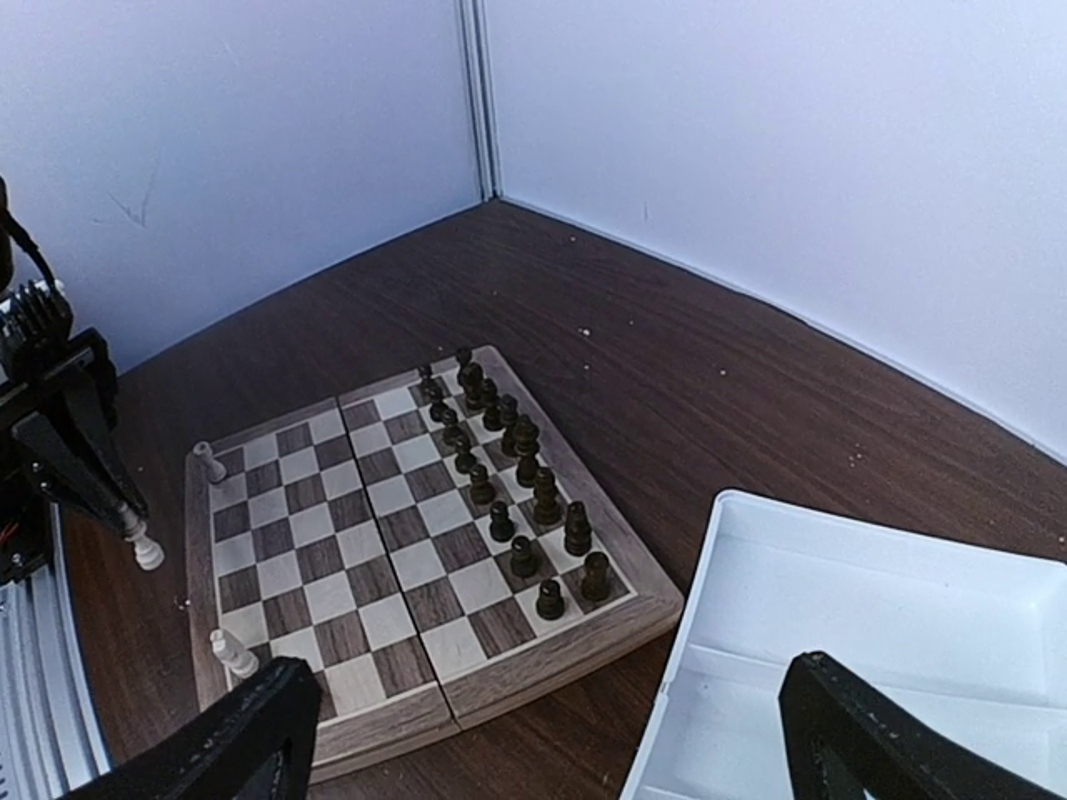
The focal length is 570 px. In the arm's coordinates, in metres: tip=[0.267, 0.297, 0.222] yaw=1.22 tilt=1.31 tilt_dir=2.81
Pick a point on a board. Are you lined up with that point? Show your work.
Board: pixel (342, 550)
Going straight down, the gripper lands: below the picture
Error right in the picture ≈ -0.142 m
Error up in the picture ≈ 0.165 m
Picture right, in the arm's axes = (cos(yaw), sin(yaw)) = (cos(1.22), sin(1.22)) = (0.344, 0.939)
Picture up, in the arm's axes = (-sin(yaw), cos(yaw)) = (-0.939, 0.344)
Move = error right * picture right + error up * picture up = -0.142 * (0.344, 0.939) + 0.165 * (-0.939, 0.344) = (-0.204, -0.077) m
Goal = tip + move = (0.267, 0.297) + (-0.204, -0.077) = (0.063, 0.220) m
Distance to move = sqrt((-0.204)^2 + (-0.077)^2) = 0.218 m
Lined up (within 0.02 m)? 0.218 >= 0.02, so no
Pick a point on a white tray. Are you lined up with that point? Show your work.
White tray: pixel (954, 629)
Going straight down, the gripper lands: below the picture
Error right in the picture ≈ 0.249 m
Error up in the picture ≈ 0.084 m
Picture right, in the arm's axes = (cos(yaw), sin(yaw)) = (cos(1.22), sin(1.22)) = (0.344, 0.939)
Picture up, in the arm's axes = (-sin(yaw), cos(yaw)) = (-0.939, 0.344)
Move = error right * picture right + error up * picture up = 0.249 * (0.344, 0.939) + 0.084 * (-0.939, 0.344) = (0.007, 0.263) m
Goal = tip + move = (0.267, 0.297) + (0.007, 0.263) = (0.274, 0.560) m
Distance to move = sqrt(0.007^2 + 0.263^2) = 0.263 m
Lined up (within 0.02 m)? 0.263 >= 0.02, so no
